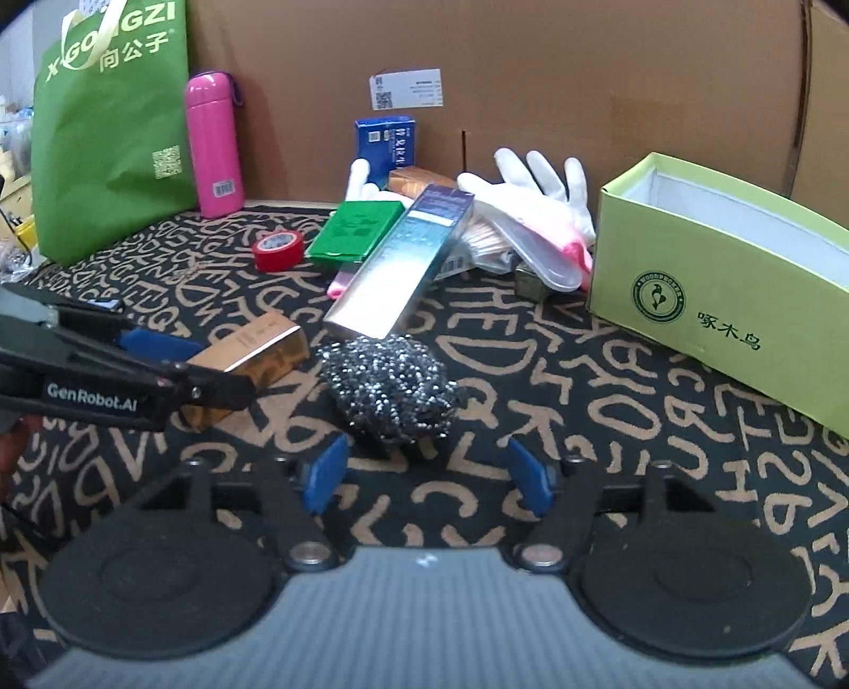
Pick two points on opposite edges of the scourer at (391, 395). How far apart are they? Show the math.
True span ≈ 4.3 cm
Edges: (380, 339), (401, 444)
Apparent span = √((401 - 380)² + (444 - 339)²) = 107 px
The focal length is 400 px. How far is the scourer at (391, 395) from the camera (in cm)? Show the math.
Distance = focal length × true span / apparent span = 400 × 4.3 / 107 = 16.1 cm
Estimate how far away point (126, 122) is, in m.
0.356
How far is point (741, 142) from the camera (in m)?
0.244
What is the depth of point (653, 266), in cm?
20.3
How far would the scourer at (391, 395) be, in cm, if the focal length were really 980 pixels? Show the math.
Distance = focal length × true span / apparent span = 980 × 4.3 / 107 = 39.4 cm
